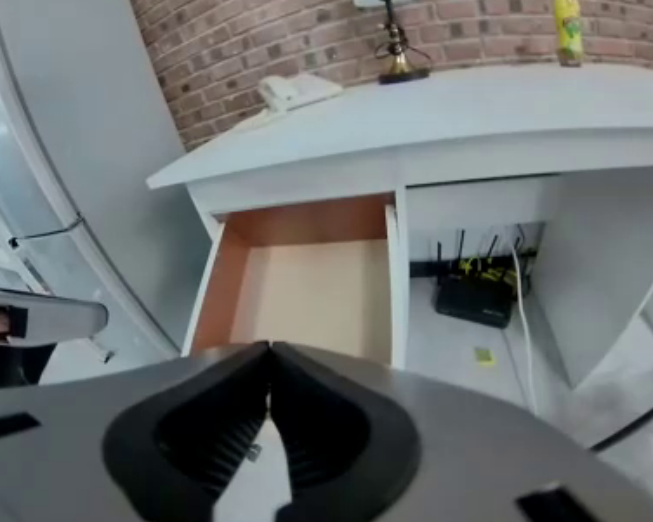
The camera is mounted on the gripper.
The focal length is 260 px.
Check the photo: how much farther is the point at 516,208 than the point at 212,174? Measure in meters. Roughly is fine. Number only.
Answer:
0.46
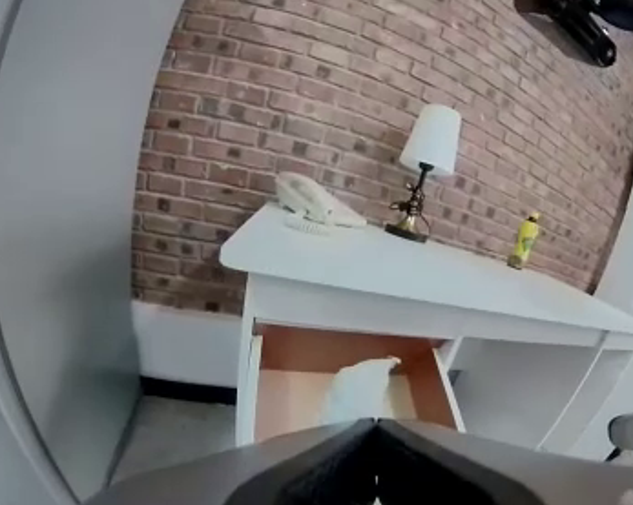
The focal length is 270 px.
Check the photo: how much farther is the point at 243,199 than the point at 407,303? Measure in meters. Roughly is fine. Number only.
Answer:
0.48
